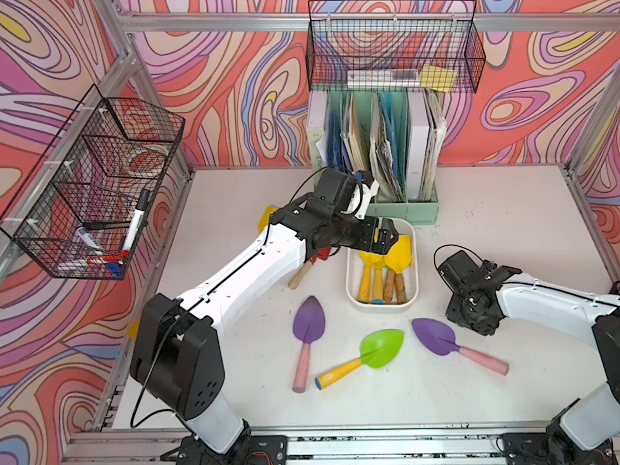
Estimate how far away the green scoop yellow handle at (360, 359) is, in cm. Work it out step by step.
Opposite edges: (315, 382), (406, 336)
Physical size ≈ 21.6 cm
Apparent size = √((406 - 315)² + (382 - 336)²) = 102 px
Focal length ≈ 410 px
Distance from the camera = focal length × physical size / apparent size = 410 × 21.6 / 102 = 86.8 cm
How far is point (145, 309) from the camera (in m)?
0.46
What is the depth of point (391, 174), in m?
1.01
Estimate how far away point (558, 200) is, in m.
1.16
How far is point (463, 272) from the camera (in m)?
0.74
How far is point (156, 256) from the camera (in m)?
1.09
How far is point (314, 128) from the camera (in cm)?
93.6
